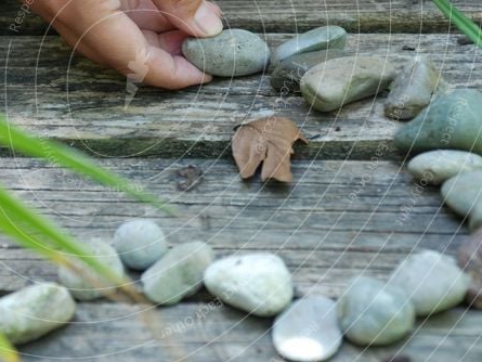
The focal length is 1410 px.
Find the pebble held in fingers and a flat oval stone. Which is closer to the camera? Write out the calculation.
Pebble held in fingers: pixel (229, 53), depth ≈ 72.4 cm
Flat oval stone: pixel (454, 126), depth ≈ 65.6 cm
Compare the depths: 65.6 < 72.4
Closer to the camera: flat oval stone
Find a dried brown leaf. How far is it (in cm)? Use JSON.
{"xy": [265, 147], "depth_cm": 66.6}
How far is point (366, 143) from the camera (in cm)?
67.5
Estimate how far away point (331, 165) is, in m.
0.664
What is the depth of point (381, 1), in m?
0.782
